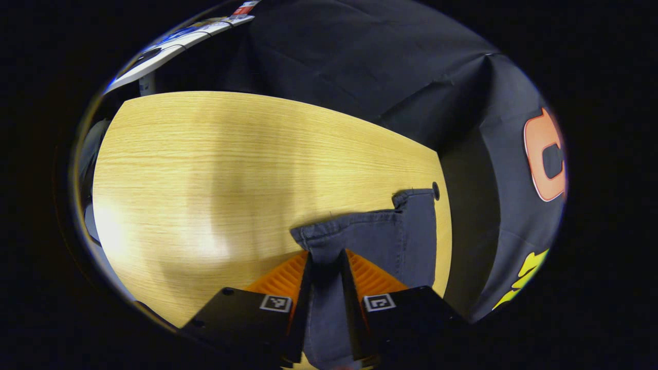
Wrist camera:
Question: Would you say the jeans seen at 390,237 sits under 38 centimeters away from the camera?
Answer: yes

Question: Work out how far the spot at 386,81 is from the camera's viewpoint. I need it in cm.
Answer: 41.9

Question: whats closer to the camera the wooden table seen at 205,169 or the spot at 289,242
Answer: wooden table seen at 205,169

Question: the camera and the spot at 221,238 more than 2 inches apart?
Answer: yes

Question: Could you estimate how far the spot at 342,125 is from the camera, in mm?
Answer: 214

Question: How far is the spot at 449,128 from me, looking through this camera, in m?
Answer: 0.435

